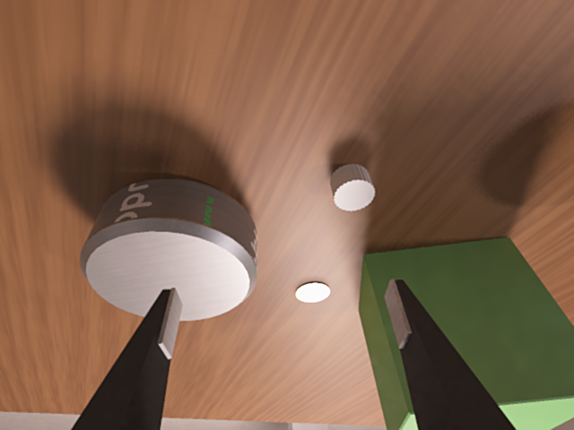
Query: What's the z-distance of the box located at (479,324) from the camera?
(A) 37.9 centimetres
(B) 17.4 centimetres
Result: (B)
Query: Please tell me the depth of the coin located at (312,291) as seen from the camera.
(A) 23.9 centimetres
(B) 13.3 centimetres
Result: (A)
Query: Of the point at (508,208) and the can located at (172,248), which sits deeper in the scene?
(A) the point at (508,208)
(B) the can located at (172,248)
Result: (A)
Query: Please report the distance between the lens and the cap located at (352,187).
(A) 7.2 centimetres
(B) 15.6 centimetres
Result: (B)
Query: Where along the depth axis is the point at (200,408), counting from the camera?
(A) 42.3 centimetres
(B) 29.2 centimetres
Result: (A)
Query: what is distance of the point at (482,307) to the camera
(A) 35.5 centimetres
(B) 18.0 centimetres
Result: (B)
